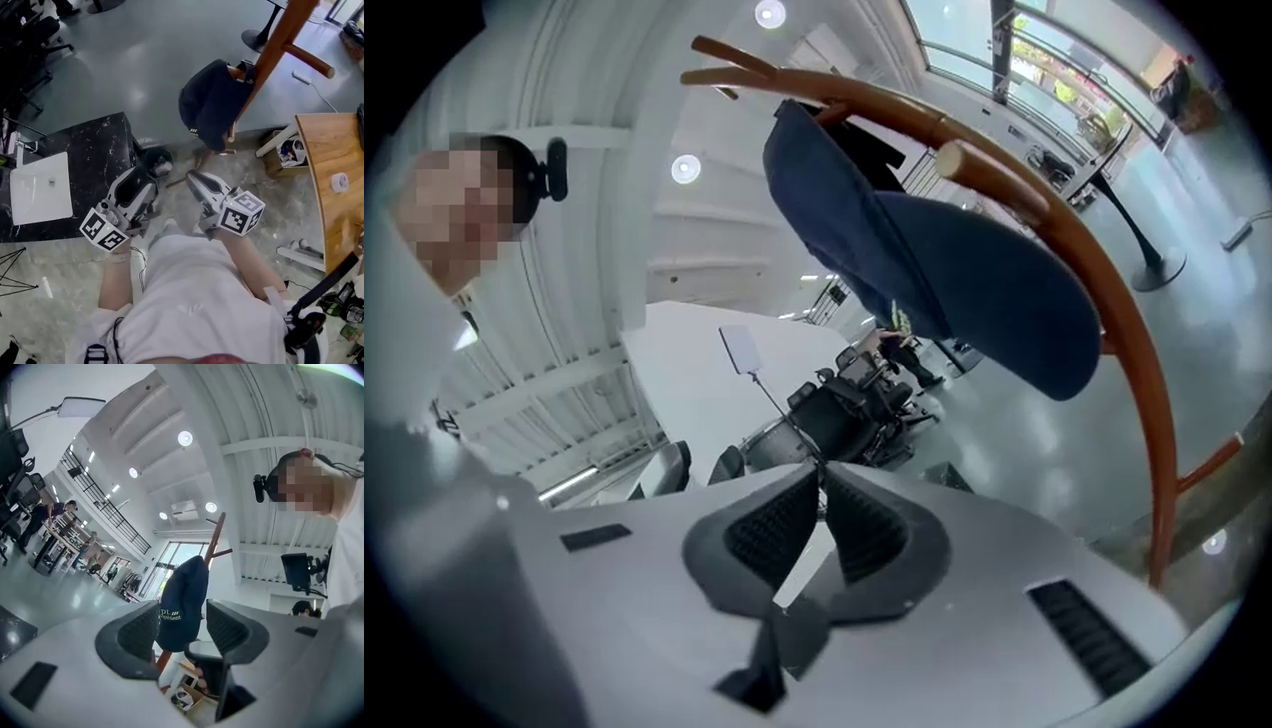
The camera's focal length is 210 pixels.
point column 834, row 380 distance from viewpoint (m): 2.3
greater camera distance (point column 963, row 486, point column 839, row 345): point column 839, row 345
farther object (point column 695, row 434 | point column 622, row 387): point column 622, row 387
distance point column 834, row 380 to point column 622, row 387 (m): 2.9
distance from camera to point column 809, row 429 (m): 2.1
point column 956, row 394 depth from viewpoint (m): 2.1
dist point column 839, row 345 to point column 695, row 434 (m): 3.4
